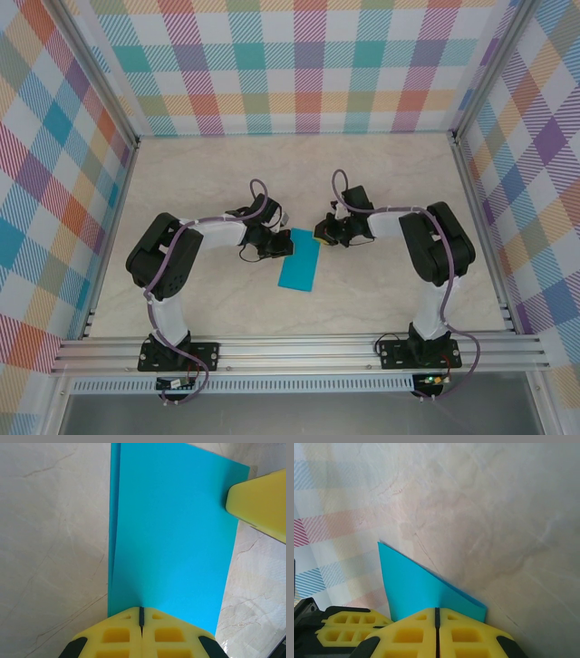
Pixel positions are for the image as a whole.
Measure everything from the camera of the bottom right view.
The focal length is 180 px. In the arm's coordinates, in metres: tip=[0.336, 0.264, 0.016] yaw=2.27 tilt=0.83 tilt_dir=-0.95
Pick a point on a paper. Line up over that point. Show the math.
Paper: pixel (414, 591)
Spot straight below the gripper: (444, 612)
Gap right in the picture: about -0.026 m
Gap up in the picture: about 0.002 m
Picture right, in the arm's axes = (cos(yaw), sin(yaw)) = (cos(2.27), sin(2.27)) = (-0.644, 0.765)
Picture up, in the arm's axes = (-sin(yaw), cos(yaw)) = (-0.765, -0.644)
Move = gap right * picture right + gap up * picture up = -0.026 * (-0.644, 0.765) + 0.002 * (-0.765, -0.644) = (0.015, -0.021) m
Target = tip + move = (0.336, 0.264) + (0.015, -0.021) = (0.351, 0.243) m
Length of the move = sqrt(0.015^2 + (-0.021)^2) = 0.026 m
Lined up before moving (within 0.02 m)? 0.026 >= 0.02, so no
